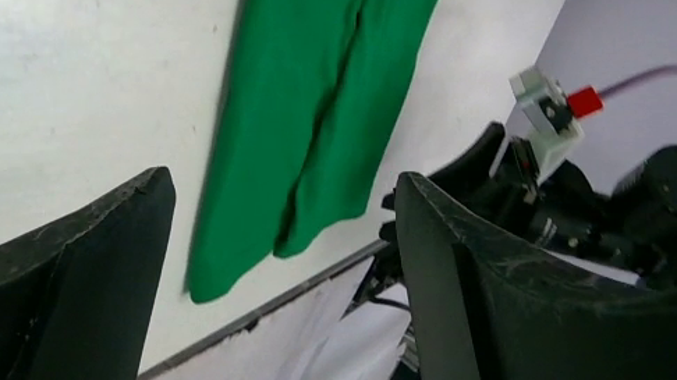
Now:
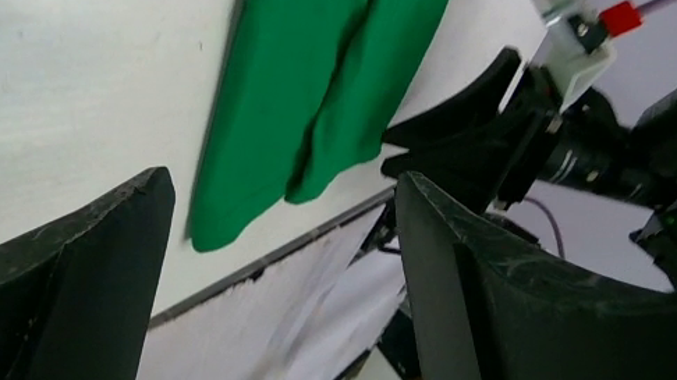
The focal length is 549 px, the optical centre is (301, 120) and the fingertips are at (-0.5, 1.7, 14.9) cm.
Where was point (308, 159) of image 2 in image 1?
[293, 217]
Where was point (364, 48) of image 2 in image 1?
[336, 120]
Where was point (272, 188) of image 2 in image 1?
[261, 245]
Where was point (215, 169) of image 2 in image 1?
[208, 229]
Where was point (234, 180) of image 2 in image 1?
[226, 239]
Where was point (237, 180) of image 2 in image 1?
[228, 239]
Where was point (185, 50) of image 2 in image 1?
[181, 133]
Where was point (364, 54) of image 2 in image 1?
[336, 126]
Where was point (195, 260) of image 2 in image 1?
[193, 312]
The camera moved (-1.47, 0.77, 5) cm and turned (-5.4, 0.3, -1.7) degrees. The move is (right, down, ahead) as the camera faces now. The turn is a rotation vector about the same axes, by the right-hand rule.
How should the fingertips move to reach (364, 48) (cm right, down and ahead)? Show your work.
Same point in image 1: (336, 120)
Lens distortion: small
Corrected for the turn = (336, 120) rotated by (5.4, -0.3, 1.7) degrees = (334, 69)
Disparity in x = 334 - 364 = -30 px
Pixels from centre = 334 - 301 = 33 px
Depth = (focal length × move right - pixels from centre × move ahead) / disparity = (549 × (-1.47) - 33 × 5) / (-30) = (-807.03 - 165) / (-30) = -972.03 / (-30) = 32.4 cm
Right of the camera = (x - centre x) × depth / focal length = (364 - 301) × 32.4 / 549 = 3.7 cm
Down from the camera = (y - centre y) × depth / focal length = (48 - 120) × 32.4 / 549 = -4.2 cm
From the fingertips = (right, down, depth) - fingertips = (3.7, -4.2, 32.4) - (-0.5, 1.7, 14.9) = (4.2, -5.9, 17.5) cm
Between the fingers? no
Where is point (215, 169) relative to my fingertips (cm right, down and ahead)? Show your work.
Same point in image 1: (208, 229)
Lens distortion: small
Corrected for the turn = (208, 229) rotated by (5.4, -0.3, 1.7) degrees = (204, 173)
Disparity in x = 204 - 215 = -11 px
Pixels from centre = 204 - 301 = -97 px
Depth = (focal length × move right - pixels from centre × move ahead) / disparity = (549 × (-1.47) - (-97) × 5) / (-11) = (-807.03 - (-485)) / (-11) = -322.03 / (-11) = 29.3 cm
Right of the camera = (x - centre x) × depth / focal length = (215 - 301) × 29.3 / 549 = -4.6 cm
Down from the camera = (y - centre y) × depth / focal length = (169 - 120) × 29.3 / 549 = 2.6 cm
From the fingertips = (right, down, depth) - fingertips = (-4.6, 2.6, 29.3) - (-0.5, 1.7, 14.9) = (-4.1, 0.9, 14.4) cm
Between the fingers? no
